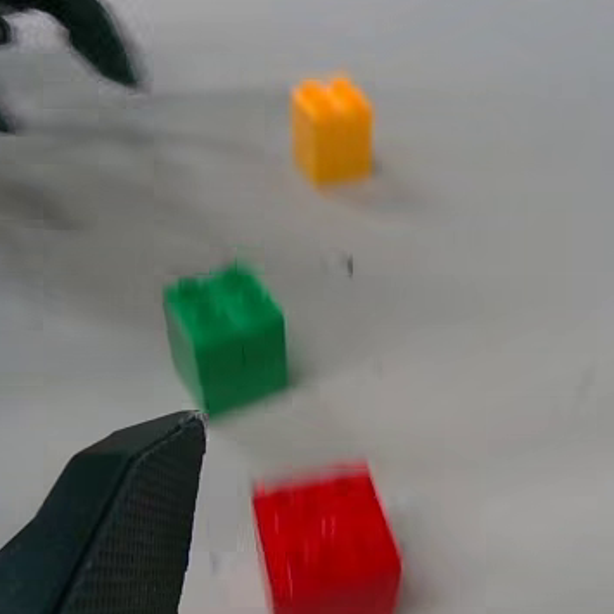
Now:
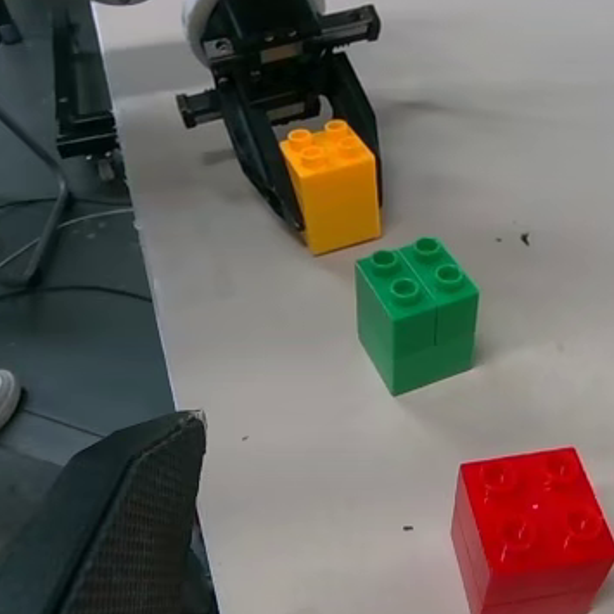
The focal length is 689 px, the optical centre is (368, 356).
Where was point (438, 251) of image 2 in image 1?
[242, 276]
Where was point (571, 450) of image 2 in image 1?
[363, 472]
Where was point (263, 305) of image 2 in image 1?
[74, 338]
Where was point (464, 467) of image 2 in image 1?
[256, 495]
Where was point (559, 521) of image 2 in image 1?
[347, 541]
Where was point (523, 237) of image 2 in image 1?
[348, 265]
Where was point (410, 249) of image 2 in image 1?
[215, 275]
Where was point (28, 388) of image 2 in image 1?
out of view
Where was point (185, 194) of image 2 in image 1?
out of view
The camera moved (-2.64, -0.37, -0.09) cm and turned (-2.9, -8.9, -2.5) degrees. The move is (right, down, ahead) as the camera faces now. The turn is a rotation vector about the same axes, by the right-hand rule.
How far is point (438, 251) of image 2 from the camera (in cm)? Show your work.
Same point in image 1: (242, 276)
Lens distortion: small
Corrected for the turn = (242, 276) rotated by (2.9, 8.9, 2.5) degrees = (354, 239)
Disparity in x = 354 − 438 = -84 px
Pixels from centre = 354 − 368 = -14 px
Depth = (focal length × move right − pixels from centre × move ahead) / disparity = (689 × (-2.64) − (-14) × (-0.09)) / (-84) = (-1818.96 − 1.26) / (-84) = -1820.22 / (-84) = 21.7 cm
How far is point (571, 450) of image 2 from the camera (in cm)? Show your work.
Same point in image 1: (363, 472)
Lens distortion: small
Corrected for the turn = (363, 472) rotated by (2.9, 8.9, 2.5) degrees = (466, 439)
Disparity in x = 466 − 571 = -105 px
Pixels from centre = 466 − 368 = 98 px
Depth = (focal length × move right − pixels from centre × move ahead) / disparity = (689 × (-2.64) − 98 × (-0.09)) / (-105) = (-1818.96 − (-8.82)) / (-105) = -1810.14 / (-105) = 17.2 cm
